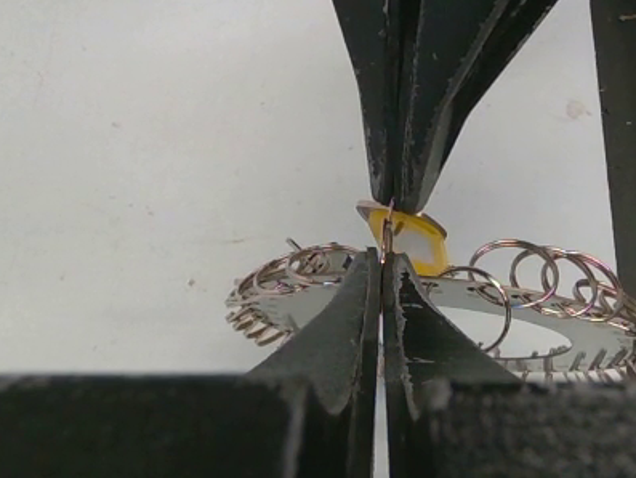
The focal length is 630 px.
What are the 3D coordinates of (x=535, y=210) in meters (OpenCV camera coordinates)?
(0.128, -0.016, 0.356)

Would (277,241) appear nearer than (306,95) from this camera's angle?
Yes

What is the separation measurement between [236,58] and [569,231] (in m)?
0.254

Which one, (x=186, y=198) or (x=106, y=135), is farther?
(x=106, y=135)

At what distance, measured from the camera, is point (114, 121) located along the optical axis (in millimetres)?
447

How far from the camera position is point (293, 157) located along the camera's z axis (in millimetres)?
404

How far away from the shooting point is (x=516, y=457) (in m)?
0.032

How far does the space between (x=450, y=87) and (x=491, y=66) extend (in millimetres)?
25

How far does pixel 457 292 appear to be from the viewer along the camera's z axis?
0.601ft

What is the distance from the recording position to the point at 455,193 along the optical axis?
14.60 inches

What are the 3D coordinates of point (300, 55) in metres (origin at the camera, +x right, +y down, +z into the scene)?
(-0.012, -0.127, 0.429)

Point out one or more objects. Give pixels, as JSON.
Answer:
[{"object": "yellow-capped key", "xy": [410, 234]}]

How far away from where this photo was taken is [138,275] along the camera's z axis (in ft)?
1.320

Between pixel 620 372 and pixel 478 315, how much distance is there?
13.7cm

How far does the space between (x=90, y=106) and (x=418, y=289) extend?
15.58 inches

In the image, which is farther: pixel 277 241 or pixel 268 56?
pixel 268 56

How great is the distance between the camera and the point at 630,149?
358 millimetres

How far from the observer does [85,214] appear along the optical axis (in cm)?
42.7
